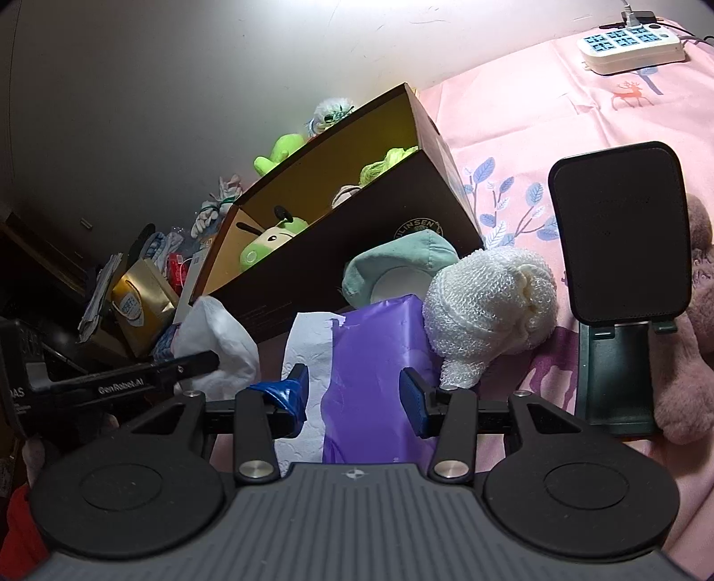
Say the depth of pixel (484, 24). 16.9 inches
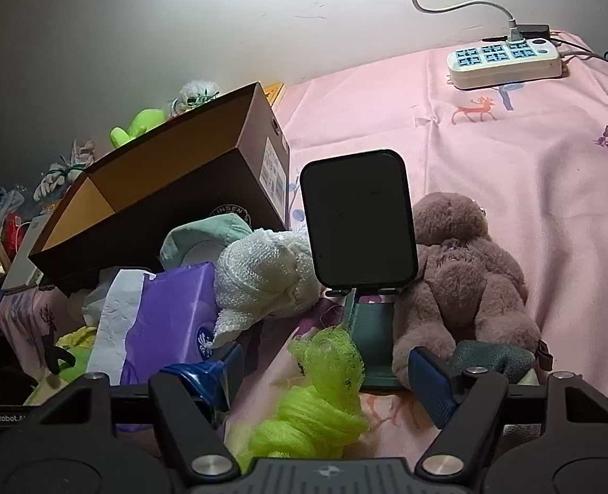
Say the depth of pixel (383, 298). 12.3 inches
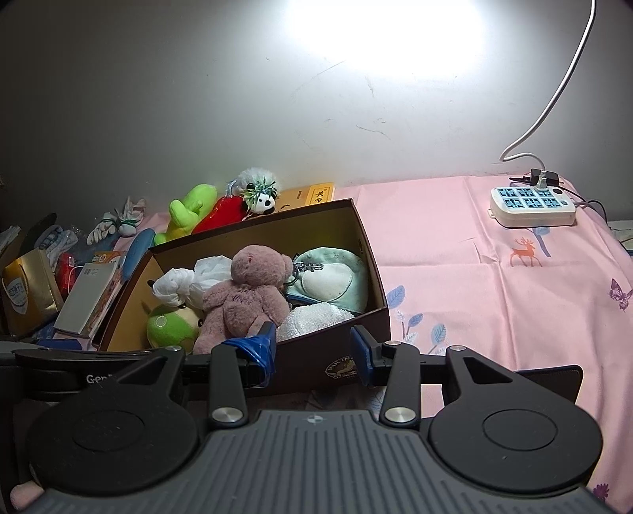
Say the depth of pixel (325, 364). 10.3 inches
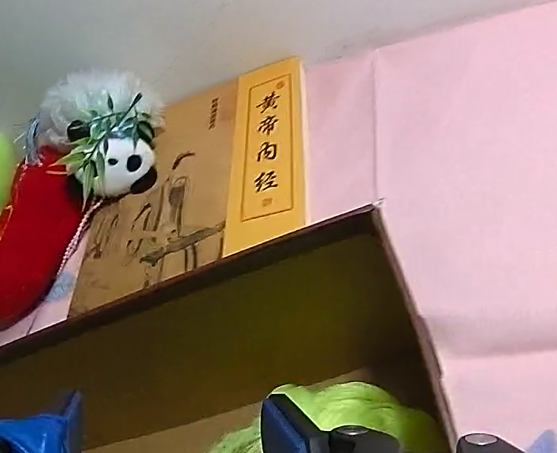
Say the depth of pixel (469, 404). 10.5 inches
